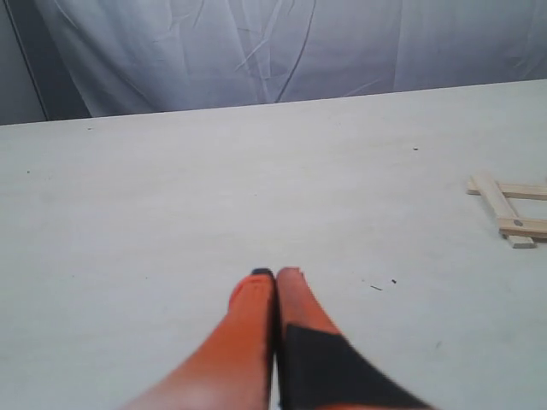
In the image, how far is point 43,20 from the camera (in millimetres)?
827

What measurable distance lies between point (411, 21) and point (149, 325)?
70.6 cm

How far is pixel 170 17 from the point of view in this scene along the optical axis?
2.499 ft

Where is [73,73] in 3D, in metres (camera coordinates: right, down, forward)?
(-0.418, -0.238, 0.894)

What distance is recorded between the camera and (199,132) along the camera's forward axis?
60.6cm

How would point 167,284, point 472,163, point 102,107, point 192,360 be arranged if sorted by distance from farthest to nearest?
point 102,107, point 472,163, point 167,284, point 192,360

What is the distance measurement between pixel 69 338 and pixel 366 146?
398 mm

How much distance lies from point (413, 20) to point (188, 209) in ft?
1.911

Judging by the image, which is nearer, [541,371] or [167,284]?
[541,371]

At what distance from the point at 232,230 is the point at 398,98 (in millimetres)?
411

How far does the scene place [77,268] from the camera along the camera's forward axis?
379 millimetres

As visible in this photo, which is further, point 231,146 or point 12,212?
point 231,146

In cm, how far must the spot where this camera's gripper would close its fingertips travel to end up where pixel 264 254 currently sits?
26.6

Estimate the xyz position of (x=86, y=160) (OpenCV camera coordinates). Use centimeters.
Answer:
(-24.0, -3.4, 55.0)

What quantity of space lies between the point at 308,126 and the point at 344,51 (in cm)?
26.9

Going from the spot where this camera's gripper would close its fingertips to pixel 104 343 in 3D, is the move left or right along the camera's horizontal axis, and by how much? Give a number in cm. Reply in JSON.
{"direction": "left", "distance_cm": 12.4}

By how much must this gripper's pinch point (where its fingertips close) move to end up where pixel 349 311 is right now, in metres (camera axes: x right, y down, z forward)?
(0.058, 0.065, 0.207)

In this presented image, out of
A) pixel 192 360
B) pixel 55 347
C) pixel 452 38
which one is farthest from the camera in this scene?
pixel 452 38

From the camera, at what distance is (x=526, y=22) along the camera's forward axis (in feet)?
2.636

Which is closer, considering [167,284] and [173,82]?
[167,284]

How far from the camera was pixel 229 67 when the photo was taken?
0.813m

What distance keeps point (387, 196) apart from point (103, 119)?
1.490 feet

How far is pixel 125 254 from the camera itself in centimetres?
39.3

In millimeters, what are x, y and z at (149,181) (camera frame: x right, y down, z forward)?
(-144, -5, 499)

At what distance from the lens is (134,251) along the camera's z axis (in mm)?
394

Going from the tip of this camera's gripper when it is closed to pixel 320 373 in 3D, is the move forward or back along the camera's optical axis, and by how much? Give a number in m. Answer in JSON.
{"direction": "back", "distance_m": 0.051}

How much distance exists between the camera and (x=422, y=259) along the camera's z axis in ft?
1.220
